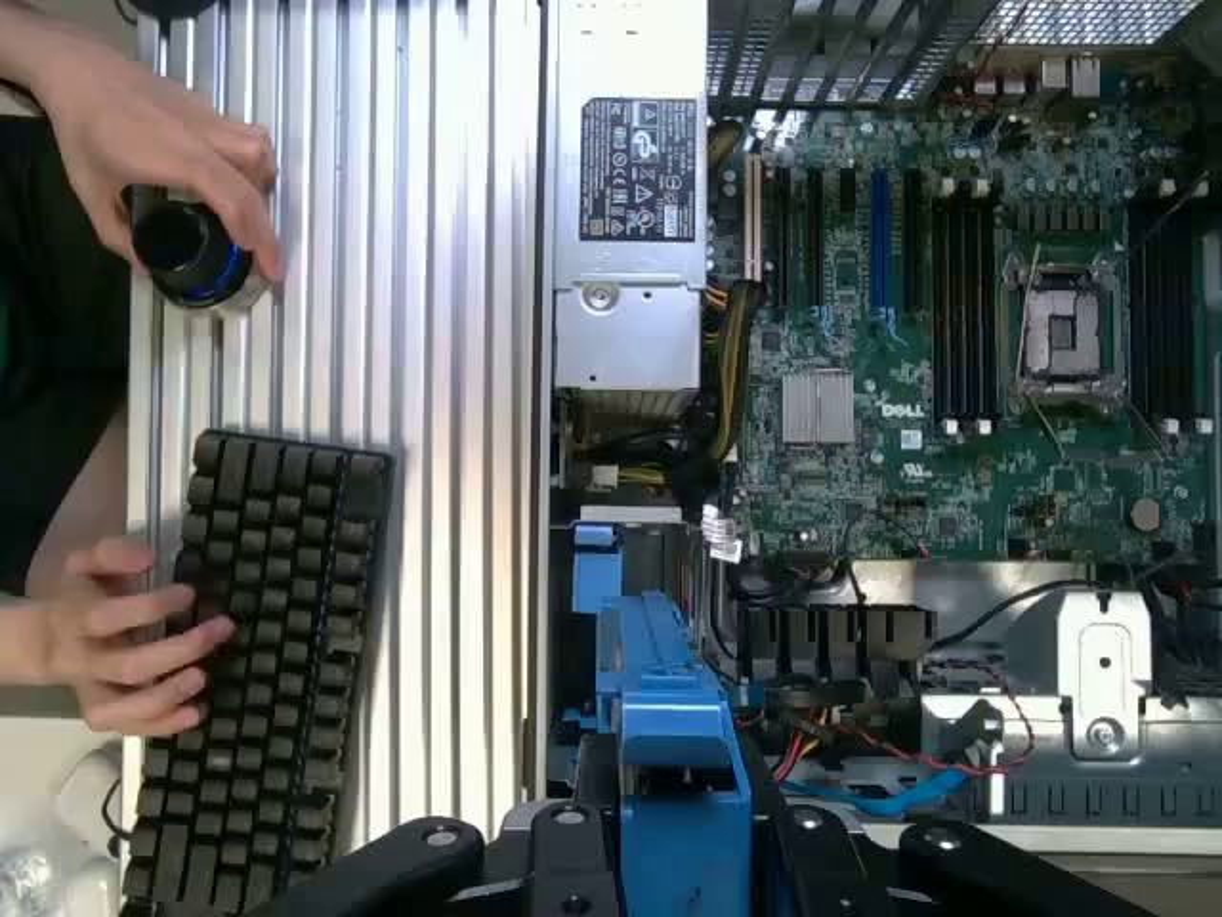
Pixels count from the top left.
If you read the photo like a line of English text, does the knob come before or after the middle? before
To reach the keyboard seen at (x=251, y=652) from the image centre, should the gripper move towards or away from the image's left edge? towards
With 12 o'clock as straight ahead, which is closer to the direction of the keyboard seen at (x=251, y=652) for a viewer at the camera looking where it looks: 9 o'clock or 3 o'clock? 9 o'clock
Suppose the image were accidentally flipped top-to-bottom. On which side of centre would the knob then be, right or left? left
